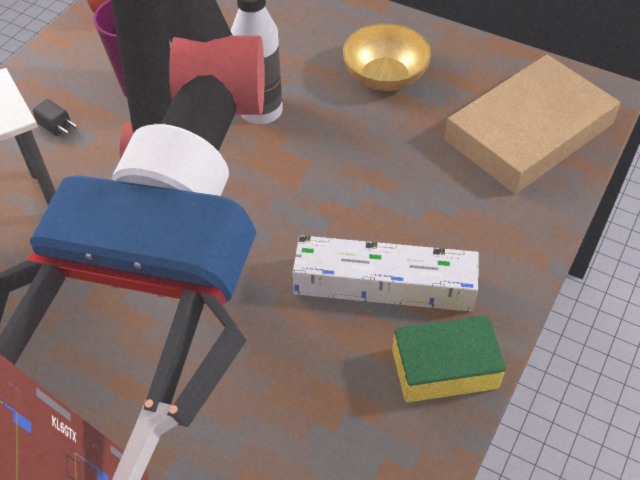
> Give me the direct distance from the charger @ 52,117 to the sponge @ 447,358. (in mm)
527 mm
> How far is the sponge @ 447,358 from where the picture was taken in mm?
742 mm
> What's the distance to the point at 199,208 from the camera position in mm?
496 mm
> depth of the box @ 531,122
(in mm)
926 mm
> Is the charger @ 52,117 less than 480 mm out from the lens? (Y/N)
N
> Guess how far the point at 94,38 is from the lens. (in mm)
1076 mm
